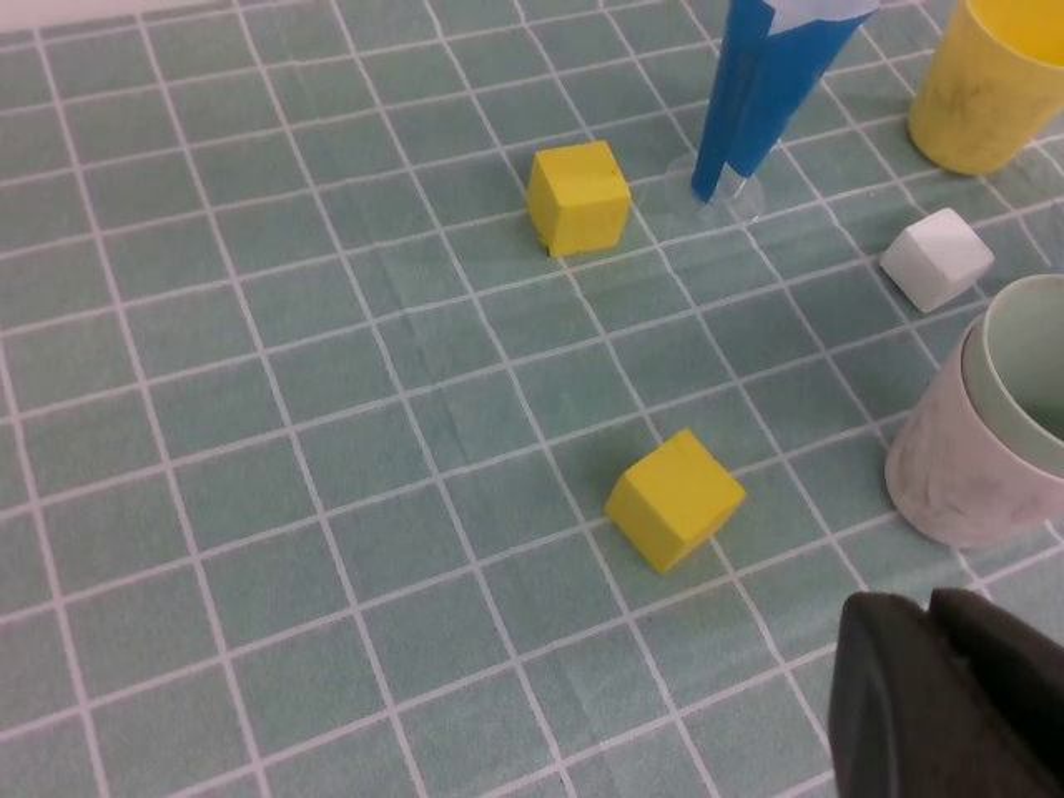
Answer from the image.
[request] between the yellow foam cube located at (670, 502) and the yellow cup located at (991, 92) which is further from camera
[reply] The more distant is the yellow cup.
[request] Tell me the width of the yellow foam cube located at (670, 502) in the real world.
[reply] Somewhere near 4.7cm.
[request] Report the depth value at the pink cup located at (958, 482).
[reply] Maybe 39.9cm.
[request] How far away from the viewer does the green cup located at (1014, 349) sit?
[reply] Estimated at 40.2cm.
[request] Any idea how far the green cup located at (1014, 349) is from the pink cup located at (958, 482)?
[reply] Just about 5.7cm.
